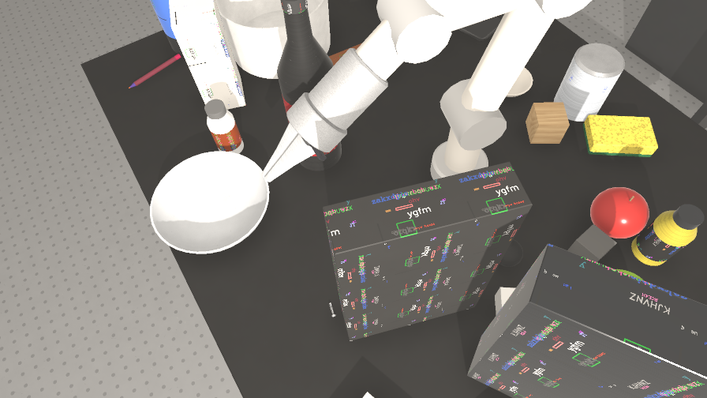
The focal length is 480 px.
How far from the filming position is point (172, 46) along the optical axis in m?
0.93

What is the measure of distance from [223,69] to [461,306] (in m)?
0.52

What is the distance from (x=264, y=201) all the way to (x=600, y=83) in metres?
0.54

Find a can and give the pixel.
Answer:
[589, 80]

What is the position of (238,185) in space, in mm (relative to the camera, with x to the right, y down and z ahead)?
(-183, -21, 760)

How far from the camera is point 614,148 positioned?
75.4cm

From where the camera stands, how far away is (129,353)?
4.716 feet

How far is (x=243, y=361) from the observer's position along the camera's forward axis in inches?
24.64

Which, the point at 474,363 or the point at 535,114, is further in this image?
the point at 535,114

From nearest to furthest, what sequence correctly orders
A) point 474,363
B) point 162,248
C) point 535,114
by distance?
1. point 474,363
2. point 535,114
3. point 162,248

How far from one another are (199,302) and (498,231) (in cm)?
43.3

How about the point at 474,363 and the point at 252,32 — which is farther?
the point at 252,32

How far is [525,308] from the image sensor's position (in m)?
0.37

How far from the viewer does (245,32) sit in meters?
0.80

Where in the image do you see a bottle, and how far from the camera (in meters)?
[223, 127], 0.738 meters

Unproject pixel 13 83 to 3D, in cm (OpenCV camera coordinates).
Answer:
(-146.1, -49.7, 204.9)

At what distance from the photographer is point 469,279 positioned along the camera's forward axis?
1.779 feet

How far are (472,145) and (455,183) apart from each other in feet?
0.77

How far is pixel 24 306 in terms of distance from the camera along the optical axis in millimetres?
1526

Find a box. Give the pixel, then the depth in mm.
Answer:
(422, 247), 430 mm
